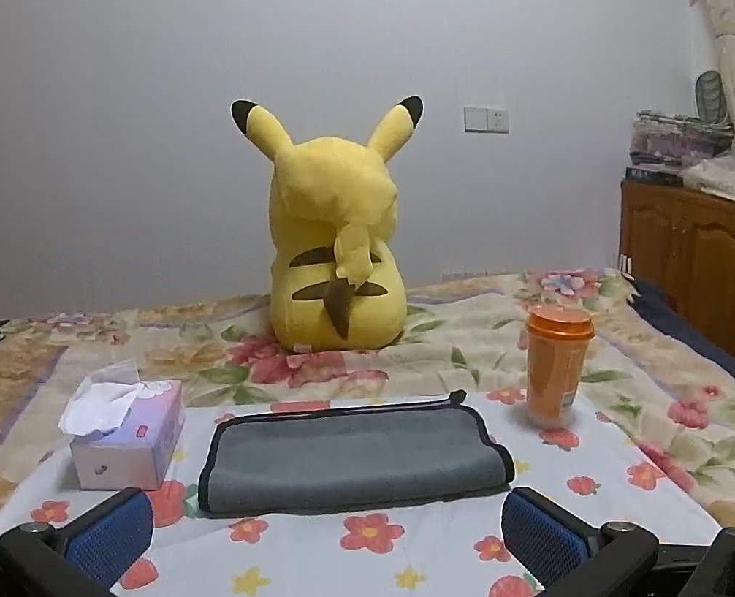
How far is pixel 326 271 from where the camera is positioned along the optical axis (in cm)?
88.2

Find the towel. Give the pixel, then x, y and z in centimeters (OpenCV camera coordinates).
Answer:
(354, 459), at (-1.2, 16.4, 53.9)

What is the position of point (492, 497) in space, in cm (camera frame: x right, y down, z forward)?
(12.3, 18.8, 48.8)

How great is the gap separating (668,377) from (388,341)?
48.7 cm

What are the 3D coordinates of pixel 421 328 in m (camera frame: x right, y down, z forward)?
(0.101, 0.056, 1.023)

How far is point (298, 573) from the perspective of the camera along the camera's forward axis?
0.39m

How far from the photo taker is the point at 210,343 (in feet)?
3.21

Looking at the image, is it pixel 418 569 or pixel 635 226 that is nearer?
pixel 418 569

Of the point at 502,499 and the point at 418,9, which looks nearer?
the point at 502,499

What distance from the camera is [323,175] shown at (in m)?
0.84

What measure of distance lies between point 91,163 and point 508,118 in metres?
1.51

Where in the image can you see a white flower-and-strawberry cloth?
[326, 561]

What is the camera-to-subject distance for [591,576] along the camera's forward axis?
74 mm

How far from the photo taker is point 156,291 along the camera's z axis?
187.0cm

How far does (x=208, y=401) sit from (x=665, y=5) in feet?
7.75

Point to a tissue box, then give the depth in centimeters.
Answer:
(128,440), 48.2 centimeters

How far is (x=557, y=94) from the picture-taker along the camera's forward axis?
189.8 centimetres

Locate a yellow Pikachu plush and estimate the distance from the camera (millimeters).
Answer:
(335,250), 865 millimeters

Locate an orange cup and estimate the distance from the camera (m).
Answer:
(558, 364), 0.593 m

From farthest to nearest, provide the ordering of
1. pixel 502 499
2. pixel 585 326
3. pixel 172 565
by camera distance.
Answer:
pixel 585 326, pixel 502 499, pixel 172 565

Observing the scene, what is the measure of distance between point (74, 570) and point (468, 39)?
204.7cm

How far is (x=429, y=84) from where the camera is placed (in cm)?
183.7
